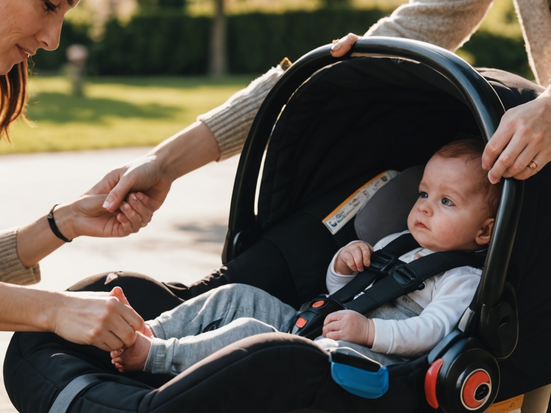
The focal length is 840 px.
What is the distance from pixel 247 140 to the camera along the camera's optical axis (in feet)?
7.64

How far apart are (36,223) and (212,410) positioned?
119 centimetres

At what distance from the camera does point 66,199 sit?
6419 mm

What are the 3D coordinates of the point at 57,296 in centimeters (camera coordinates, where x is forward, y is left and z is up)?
(182, 48, -20)

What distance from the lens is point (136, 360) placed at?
6.12ft

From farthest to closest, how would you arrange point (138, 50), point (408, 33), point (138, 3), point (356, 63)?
point (138, 3)
point (138, 50)
point (408, 33)
point (356, 63)

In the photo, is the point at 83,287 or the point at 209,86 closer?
the point at 83,287

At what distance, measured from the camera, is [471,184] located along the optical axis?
214 centimetres

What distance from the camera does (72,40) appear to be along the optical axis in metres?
23.7

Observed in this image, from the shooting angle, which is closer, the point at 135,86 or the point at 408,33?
the point at 408,33

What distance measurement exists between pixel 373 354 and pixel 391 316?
0.20 metres

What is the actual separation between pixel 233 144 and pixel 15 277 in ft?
2.55

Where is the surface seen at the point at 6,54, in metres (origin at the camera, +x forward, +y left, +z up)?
(2.09, 0.69, 0.39)

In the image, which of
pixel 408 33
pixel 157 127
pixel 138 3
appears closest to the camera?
pixel 408 33

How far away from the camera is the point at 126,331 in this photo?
5.87 feet

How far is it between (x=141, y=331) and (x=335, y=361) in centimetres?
53

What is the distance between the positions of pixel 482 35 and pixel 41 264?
15840mm

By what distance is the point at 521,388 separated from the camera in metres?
1.83

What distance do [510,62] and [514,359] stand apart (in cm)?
1815

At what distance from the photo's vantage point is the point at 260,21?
24.5 m

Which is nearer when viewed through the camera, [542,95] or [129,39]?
[542,95]

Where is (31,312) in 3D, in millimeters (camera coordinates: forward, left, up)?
(1794, 532, -232)

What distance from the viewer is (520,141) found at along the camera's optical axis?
5.35 ft
